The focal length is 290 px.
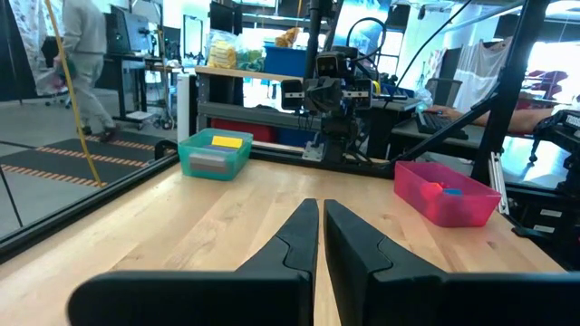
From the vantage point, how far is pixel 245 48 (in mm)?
2504

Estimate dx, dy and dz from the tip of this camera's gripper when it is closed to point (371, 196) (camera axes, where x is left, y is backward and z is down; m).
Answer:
(-0.158, -0.519, 0.045)

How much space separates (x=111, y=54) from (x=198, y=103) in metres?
2.287

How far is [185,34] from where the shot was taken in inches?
176.61

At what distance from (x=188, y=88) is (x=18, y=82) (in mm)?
4164

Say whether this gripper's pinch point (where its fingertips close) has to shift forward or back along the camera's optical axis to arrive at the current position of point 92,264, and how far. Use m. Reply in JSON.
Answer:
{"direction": "forward", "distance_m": 0.231}

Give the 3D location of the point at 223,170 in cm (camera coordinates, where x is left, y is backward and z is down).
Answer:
(14.4, -61.2, 0.9)

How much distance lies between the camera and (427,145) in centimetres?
71.8

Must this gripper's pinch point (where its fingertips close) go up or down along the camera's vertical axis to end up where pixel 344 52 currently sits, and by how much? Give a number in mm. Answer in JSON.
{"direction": "up", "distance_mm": 261}

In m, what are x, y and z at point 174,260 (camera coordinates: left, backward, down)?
(0.148, -0.366, 0.118)

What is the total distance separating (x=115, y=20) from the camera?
12.372 ft

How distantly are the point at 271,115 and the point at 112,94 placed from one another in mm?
3857

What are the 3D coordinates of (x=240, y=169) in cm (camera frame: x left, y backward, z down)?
(12.0, -68.4, 0.8)

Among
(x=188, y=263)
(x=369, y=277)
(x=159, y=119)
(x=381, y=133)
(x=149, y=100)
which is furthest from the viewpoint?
(x=149, y=100)

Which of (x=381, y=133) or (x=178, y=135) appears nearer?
(x=381, y=133)

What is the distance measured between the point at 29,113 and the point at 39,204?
322.9cm

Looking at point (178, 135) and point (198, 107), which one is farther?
point (178, 135)

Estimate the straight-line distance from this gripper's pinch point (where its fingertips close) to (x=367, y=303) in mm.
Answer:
49

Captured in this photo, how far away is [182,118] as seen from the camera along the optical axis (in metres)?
2.676

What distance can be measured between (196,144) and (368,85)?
1.306 feet

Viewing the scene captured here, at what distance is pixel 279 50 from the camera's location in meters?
2.357

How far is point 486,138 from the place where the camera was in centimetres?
69.4

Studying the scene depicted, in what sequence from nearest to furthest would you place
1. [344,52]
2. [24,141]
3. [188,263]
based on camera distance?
[188,263], [344,52], [24,141]

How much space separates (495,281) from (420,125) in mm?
1190

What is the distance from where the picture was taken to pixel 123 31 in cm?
383.7

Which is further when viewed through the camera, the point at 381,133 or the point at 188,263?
the point at 381,133

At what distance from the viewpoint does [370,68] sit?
2.312ft
